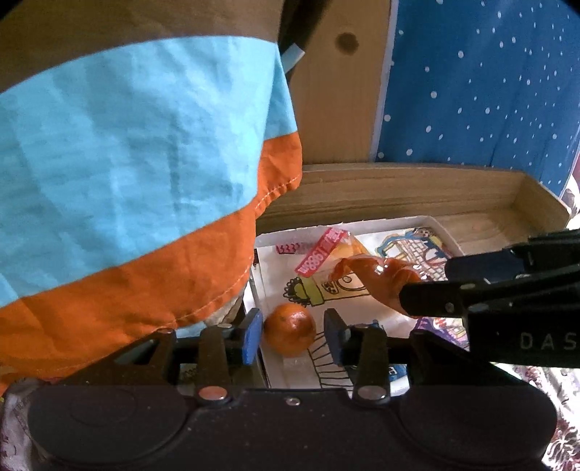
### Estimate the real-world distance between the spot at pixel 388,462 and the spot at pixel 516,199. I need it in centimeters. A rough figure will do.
Roughly 47 centimeters.

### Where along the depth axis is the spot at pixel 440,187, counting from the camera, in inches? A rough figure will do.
Roughly 11 inches.

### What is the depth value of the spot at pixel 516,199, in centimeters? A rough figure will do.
Roughly 32 centimeters.

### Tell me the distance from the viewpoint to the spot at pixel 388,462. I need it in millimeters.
Roughly 38 millimeters.

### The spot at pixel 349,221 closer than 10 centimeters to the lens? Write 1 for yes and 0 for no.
0

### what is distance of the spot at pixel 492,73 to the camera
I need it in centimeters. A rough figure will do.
Roughly 18 centimeters.

